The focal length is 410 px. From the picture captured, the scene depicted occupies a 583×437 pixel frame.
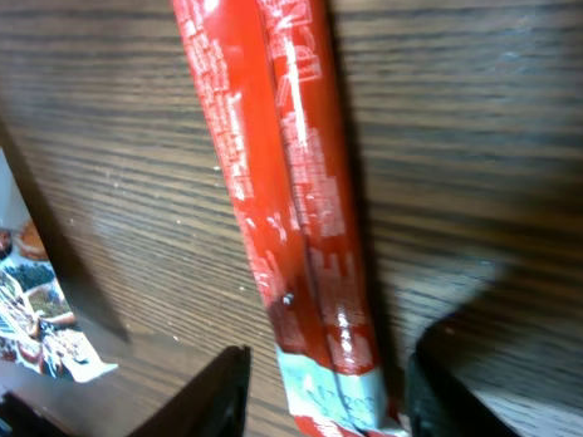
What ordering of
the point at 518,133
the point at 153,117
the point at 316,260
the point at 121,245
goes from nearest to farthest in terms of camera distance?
1. the point at 518,133
2. the point at 316,260
3. the point at 153,117
4. the point at 121,245

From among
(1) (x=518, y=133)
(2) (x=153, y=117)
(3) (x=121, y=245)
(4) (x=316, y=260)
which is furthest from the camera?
(3) (x=121, y=245)

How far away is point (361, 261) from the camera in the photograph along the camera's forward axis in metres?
0.082

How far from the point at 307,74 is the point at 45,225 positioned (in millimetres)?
156

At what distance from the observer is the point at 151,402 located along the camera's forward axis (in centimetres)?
21.1

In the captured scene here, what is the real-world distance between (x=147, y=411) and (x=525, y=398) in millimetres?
198

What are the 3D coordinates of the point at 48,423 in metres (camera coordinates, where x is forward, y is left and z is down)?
(0.390, 0.219, 0.187)

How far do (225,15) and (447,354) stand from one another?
0.263ft

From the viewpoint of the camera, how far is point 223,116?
74mm

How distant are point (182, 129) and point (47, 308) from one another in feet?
0.369

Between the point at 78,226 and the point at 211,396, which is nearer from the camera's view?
the point at 211,396

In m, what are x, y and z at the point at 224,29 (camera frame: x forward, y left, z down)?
(0.067, 0.011, -0.030)

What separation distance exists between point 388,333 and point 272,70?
64 mm

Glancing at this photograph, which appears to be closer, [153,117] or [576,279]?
[576,279]

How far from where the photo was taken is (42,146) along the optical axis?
0.148 metres

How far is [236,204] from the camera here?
85mm

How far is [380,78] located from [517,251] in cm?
3.9

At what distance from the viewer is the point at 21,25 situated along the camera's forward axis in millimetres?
122

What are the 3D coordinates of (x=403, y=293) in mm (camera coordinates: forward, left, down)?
(87, -25, 16)

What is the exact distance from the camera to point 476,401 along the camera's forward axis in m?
0.065

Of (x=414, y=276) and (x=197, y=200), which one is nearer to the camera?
(x=414, y=276)

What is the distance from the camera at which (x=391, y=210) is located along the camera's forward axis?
79mm

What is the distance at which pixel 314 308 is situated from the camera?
86 mm
